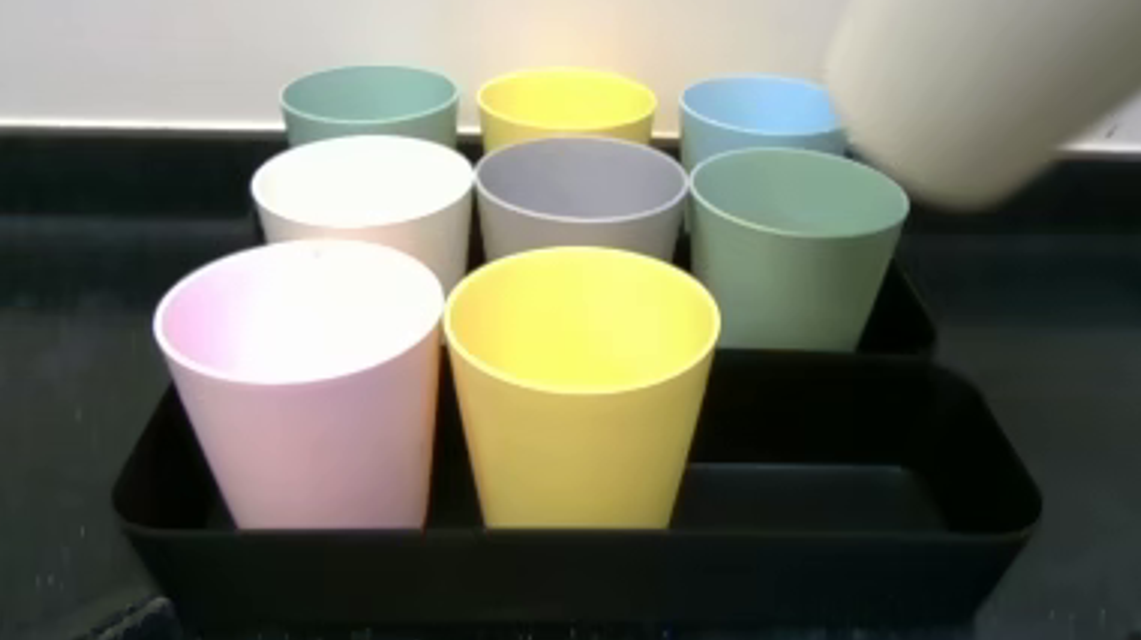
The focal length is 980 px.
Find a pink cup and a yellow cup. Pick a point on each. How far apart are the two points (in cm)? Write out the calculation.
Pink cup: at (295, 332), depth ≈ 28.6 cm
Yellow cup: at (584, 323), depth ≈ 29.7 cm
Offset in the image plane ≈ 8.5 cm
Depth offset = 29.7 − 28.6 = 1.1 cm
Straight-line distance = √(offset in the image plane² + depth offset²) = √(8.5² + 1.1²) = 8.6 cm
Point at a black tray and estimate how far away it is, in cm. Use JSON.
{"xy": [824, 458], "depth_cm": 34.2}
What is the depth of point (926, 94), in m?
0.21
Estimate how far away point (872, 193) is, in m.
0.35
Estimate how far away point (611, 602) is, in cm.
27.2
